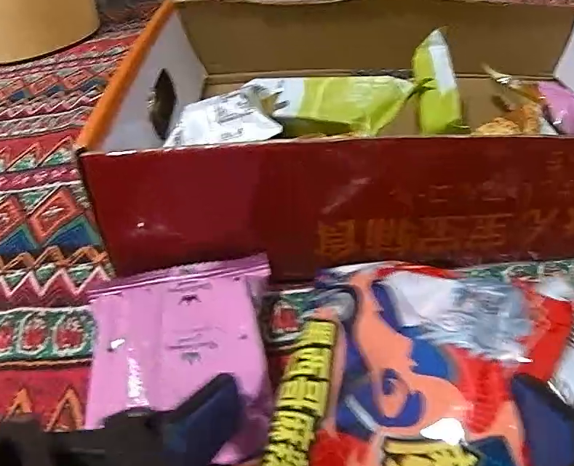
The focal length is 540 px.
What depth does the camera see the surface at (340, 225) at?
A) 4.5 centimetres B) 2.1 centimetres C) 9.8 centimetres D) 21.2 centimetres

D)

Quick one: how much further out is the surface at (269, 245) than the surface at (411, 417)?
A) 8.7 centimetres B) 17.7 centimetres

A)

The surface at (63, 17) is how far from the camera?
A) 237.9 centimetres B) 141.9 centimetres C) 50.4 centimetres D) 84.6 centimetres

C)

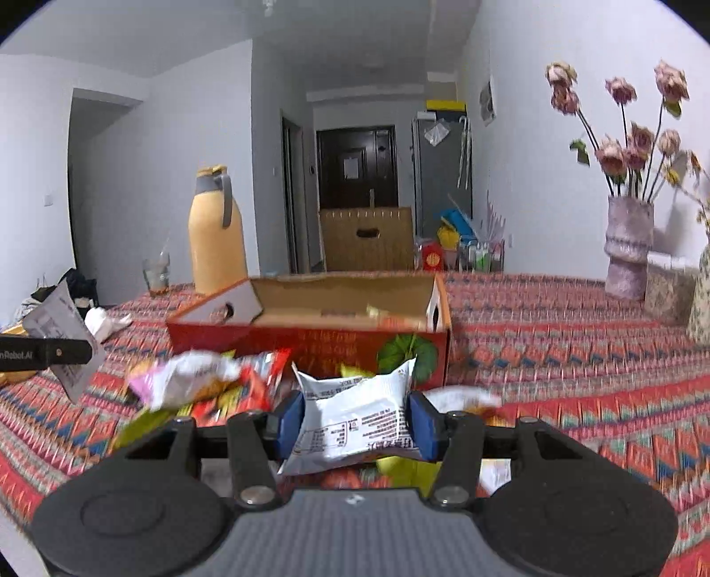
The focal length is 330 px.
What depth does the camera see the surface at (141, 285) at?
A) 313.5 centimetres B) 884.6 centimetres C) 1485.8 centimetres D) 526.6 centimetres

A)

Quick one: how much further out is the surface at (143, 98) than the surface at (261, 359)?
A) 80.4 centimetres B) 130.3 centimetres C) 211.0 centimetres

C)

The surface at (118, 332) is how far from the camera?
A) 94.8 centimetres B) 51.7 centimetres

B)

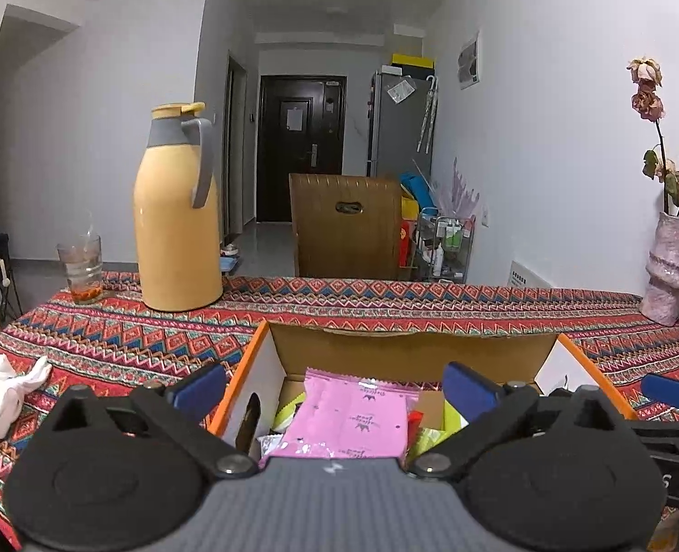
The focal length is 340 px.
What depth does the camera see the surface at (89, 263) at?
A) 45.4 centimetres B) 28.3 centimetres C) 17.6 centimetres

A)

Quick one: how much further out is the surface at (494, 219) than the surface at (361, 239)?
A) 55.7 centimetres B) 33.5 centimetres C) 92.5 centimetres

A)

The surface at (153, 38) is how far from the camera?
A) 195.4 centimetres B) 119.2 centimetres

A)

